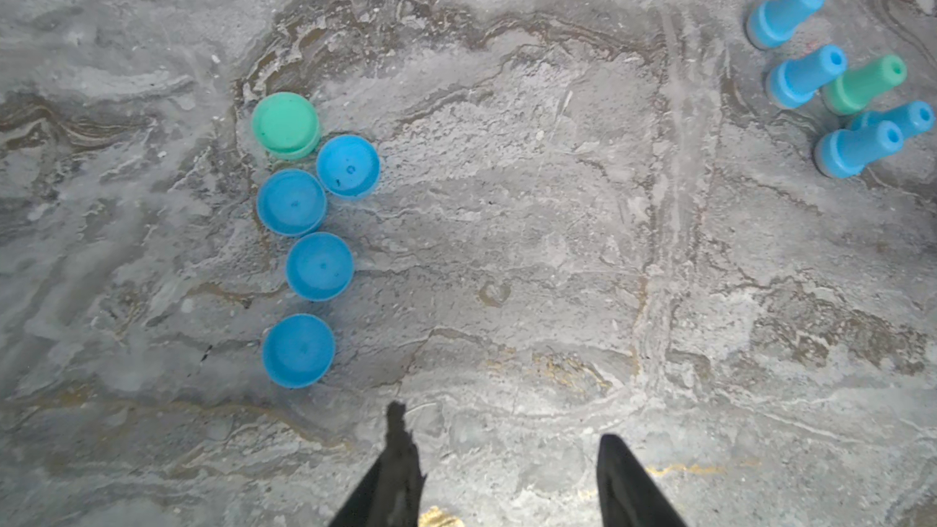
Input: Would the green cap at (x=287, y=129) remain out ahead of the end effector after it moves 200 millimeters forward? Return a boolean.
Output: false
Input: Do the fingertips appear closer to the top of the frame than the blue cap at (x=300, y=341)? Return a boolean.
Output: false
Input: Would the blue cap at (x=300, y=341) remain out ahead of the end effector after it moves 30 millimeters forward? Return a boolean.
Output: true
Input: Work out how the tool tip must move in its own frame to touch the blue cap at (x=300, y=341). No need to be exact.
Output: left: 83 millimeters; down: 27 millimeters; forward: 66 millimeters
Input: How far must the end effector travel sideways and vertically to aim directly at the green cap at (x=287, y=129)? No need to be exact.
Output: left: 95 millimeters; up: 40 millimeters
